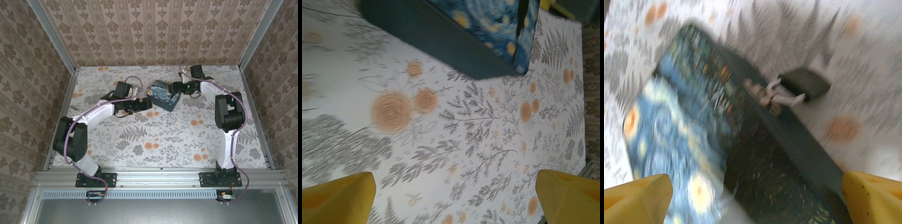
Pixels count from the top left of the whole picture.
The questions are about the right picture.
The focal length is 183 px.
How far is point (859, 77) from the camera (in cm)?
13.4
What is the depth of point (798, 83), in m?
0.133
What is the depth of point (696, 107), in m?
0.119
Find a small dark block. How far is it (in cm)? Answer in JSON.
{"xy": [805, 84], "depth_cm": 13.3}
